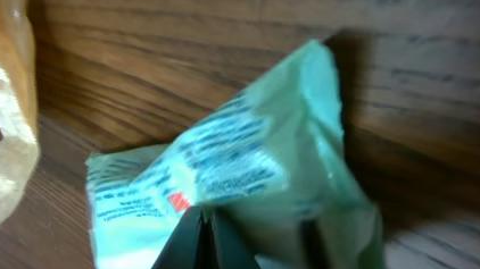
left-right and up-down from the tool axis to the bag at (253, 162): right 1 cm, up 2 cm
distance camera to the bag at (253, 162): 9 cm
